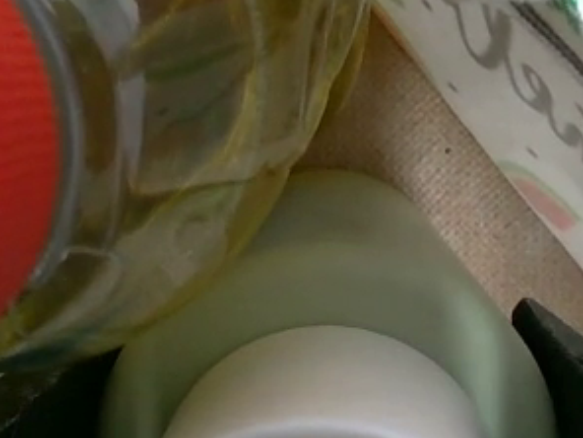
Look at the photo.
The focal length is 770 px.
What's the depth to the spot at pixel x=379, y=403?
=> 8.2 cm
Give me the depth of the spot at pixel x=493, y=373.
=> 10.6 cm
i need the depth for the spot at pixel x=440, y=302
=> 10.7 cm
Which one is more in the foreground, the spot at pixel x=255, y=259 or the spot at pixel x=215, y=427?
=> The spot at pixel x=215, y=427
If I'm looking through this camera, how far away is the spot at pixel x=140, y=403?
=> 10.5 cm
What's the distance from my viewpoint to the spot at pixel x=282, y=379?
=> 8.7 cm
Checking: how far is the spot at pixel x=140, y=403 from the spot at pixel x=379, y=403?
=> 3.7 cm
